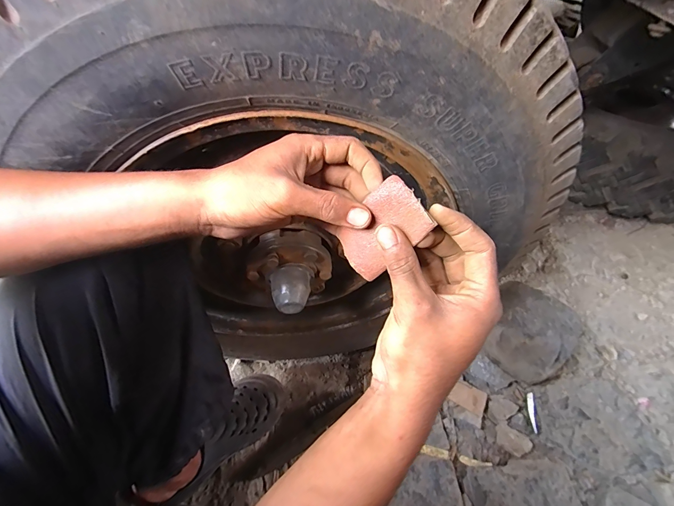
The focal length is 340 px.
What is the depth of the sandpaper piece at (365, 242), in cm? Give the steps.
Endpoints: (345, 258), (417, 198)
True size ~ 7.0 cm
Size in pixels = sqrt((417 - 345)**2 + (258 - 198)**2) = 94 px
Depth = focal length * true size / size in pixels = 340 * 7.0 / 94 = 25.3 cm
